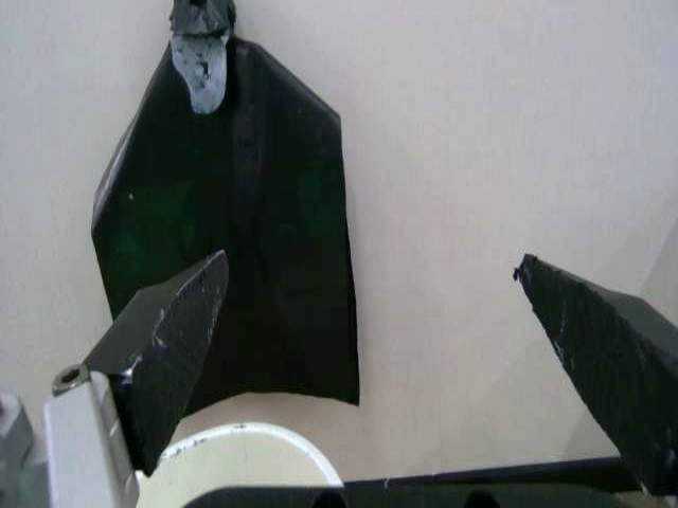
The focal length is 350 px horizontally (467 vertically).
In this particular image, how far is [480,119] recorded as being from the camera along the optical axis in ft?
1.389

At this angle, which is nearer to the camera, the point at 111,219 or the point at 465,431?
the point at 111,219

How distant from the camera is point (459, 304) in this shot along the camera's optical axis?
48.7cm

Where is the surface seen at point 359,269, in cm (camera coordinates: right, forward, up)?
(3.5, 48.0, -1.4)

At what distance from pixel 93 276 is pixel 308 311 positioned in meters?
0.316

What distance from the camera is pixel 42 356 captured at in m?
0.524

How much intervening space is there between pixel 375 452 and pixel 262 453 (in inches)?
9.69

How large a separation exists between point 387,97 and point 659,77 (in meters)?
0.323

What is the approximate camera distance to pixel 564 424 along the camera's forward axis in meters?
0.535

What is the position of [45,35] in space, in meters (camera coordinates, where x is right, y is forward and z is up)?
(-0.347, 0.410, 0.198)

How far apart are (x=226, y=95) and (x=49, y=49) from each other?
9.15 inches

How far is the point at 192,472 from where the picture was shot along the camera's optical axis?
1.224ft

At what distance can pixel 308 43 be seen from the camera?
407mm

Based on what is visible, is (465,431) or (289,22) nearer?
(289,22)

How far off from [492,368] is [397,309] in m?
0.162

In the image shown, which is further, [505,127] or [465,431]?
[465,431]

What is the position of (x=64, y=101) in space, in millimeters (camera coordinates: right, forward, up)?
(-340, 429, 146)

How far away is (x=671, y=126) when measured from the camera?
0.419 m

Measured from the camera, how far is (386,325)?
499mm

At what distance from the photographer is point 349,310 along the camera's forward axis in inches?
16.96

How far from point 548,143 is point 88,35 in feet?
1.871
